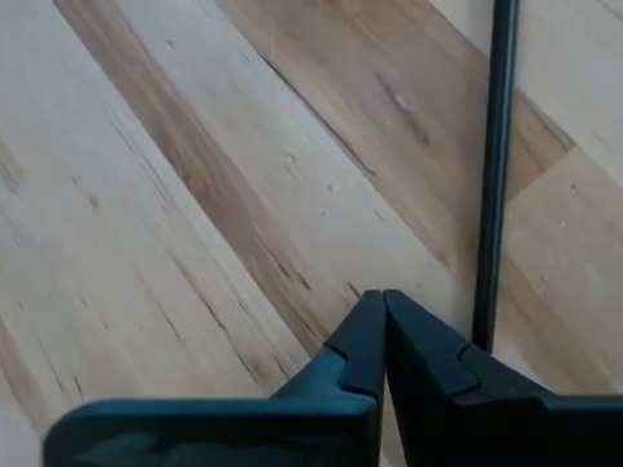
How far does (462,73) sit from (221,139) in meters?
0.070

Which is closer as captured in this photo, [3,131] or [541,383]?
[541,383]

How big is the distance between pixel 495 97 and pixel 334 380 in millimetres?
79

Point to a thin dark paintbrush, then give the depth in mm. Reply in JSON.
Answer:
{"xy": [495, 169], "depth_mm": 98}

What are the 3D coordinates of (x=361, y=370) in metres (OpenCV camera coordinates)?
(0.008, 0.021, 0.063)

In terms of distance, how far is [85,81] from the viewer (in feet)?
0.468

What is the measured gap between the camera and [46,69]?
0.148m

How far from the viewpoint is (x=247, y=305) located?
12.1cm

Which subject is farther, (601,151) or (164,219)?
(164,219)

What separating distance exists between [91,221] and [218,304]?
0.171ft

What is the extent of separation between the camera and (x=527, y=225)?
0.097 meters

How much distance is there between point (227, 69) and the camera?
126 mm

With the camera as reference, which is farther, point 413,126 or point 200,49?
point 200,49

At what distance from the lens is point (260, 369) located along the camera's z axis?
11.9cm

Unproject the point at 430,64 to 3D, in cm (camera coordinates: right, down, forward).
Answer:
(3.1, -4.4, 10.7)

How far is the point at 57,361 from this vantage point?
142 mm

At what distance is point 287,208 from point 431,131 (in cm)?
4.4

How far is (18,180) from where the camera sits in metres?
0.150
